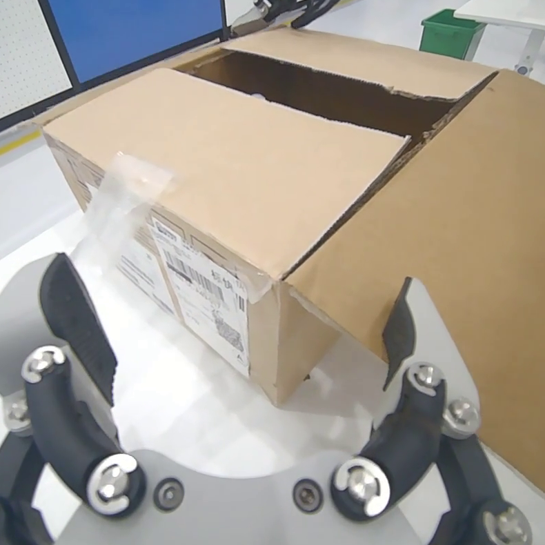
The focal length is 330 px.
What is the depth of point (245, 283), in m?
0.159
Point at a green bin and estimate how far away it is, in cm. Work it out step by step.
Pixel: (447, 34)
Edge pixels: (422, 27), (480, 39)
Apparent size = sqrt((480 - 422)^2 + (39 - 27)^2) = 59 px
Actual size ≈ 27.5 cm
Depth = focal length * actual size / apparent size = 330 * 27.5 / 59 = 153.8 cm
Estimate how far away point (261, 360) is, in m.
0.211
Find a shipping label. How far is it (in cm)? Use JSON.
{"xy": [201, 285], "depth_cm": 20.3}
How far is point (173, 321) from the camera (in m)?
0.317
